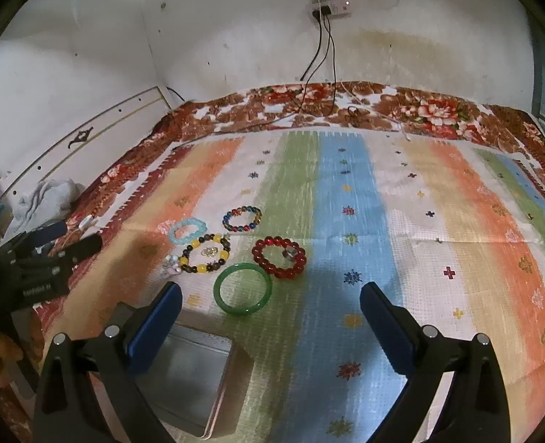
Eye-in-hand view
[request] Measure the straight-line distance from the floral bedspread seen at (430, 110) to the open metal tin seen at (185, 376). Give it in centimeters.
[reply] 97.6 cm
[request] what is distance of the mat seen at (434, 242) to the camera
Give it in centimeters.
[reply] 25.8 cm
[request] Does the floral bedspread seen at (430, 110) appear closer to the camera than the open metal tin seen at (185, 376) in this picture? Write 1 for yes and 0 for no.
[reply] 0
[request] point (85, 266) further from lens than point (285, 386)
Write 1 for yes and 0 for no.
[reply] 1
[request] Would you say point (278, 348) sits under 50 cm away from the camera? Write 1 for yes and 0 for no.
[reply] 1
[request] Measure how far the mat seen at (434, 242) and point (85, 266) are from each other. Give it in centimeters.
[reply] 63.0 cm
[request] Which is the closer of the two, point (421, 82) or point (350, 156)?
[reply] Point (350, 156)
